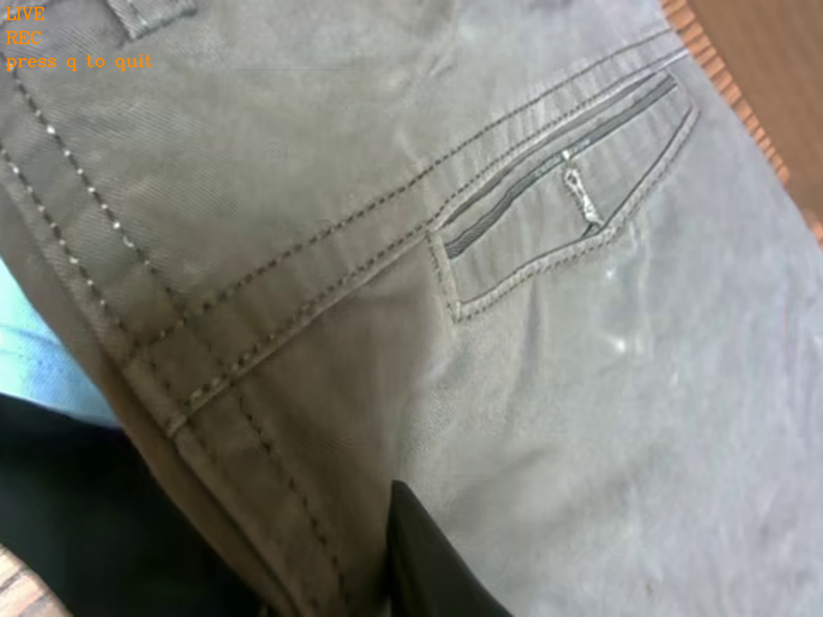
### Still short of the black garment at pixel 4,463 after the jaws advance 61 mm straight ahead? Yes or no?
no

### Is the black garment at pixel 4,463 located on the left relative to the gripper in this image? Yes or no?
yes

